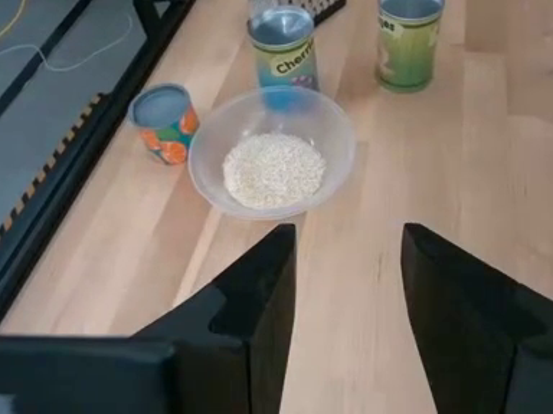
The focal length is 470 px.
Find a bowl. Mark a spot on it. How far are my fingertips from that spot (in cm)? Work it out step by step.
Where the fingertips would meet: at (347, 241), depth ≈ 11.0 cm
Bowl: at (294, 111), depth ≈ 48.8 cm
Ahead = object depth − fingertip depth = 48.8 − 11.0 = 37.8 cm
Right of the fingertips ≈ -2.0 cm
Down from the fingertips ≈ -7.0 cm
Total distance = √(ahead² + right² + down²) = √(37.8² + (-2.0)² + (-7.0)²) = 38.5 cm
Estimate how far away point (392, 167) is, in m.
0.468
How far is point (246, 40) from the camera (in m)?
0.620
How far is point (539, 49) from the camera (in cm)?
55.4
